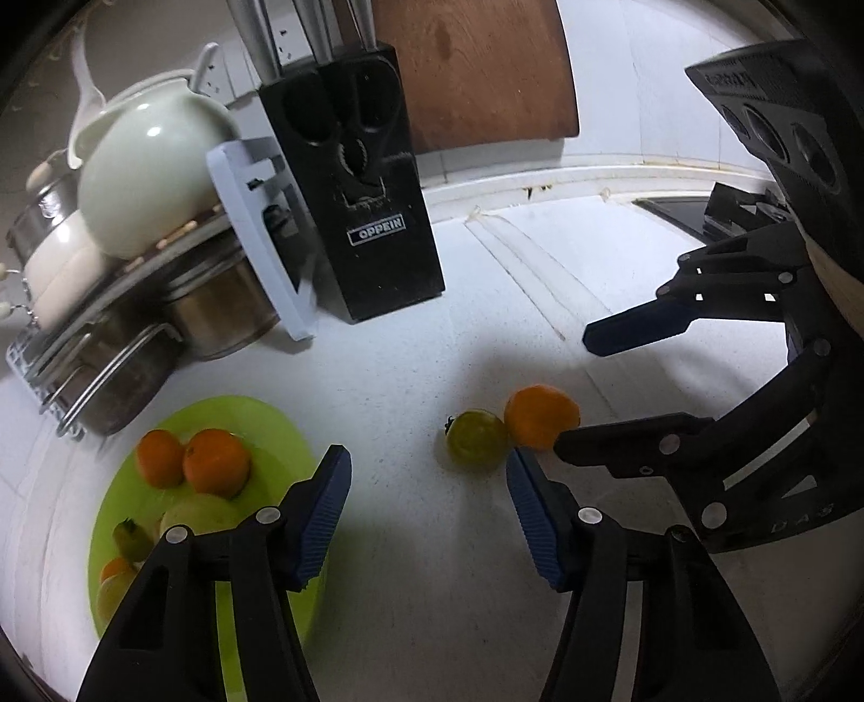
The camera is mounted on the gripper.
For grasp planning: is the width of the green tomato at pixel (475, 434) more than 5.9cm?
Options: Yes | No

No

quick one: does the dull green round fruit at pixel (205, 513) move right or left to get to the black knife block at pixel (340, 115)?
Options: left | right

right

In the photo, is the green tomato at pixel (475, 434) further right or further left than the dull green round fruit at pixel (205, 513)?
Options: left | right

right

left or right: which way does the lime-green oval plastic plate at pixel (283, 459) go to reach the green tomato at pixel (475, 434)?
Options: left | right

right

